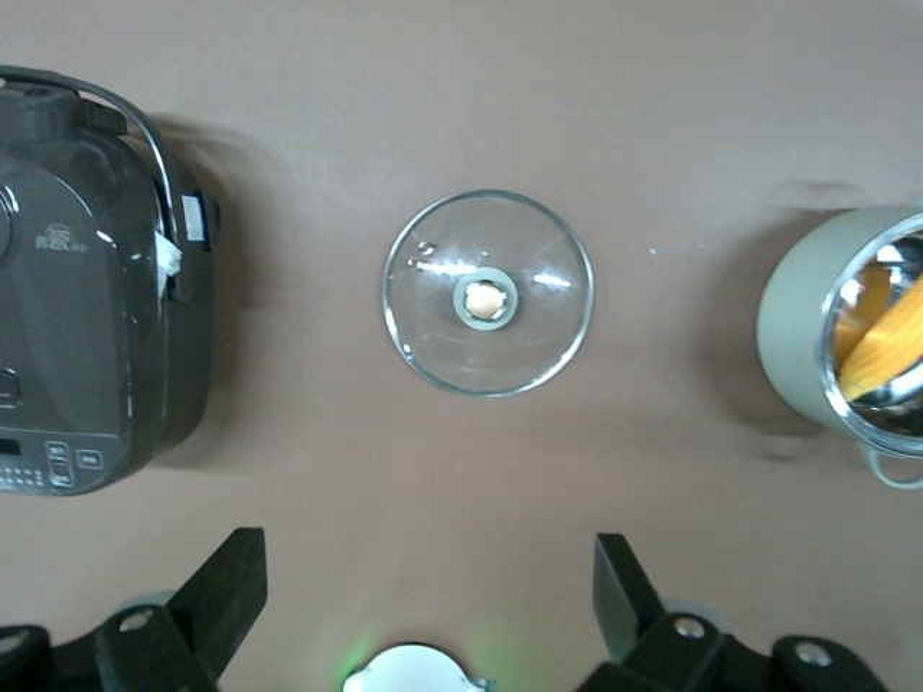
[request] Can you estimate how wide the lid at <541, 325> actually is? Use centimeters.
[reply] 24.4 centimeters.
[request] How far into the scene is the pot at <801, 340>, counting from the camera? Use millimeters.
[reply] 541 millimeters.
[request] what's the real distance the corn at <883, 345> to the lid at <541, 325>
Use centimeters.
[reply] 35.6 centimeters.
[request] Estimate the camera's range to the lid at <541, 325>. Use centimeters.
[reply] 65.6 centimeters.
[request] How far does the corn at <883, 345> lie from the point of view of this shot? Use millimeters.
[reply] 577 millimeters.
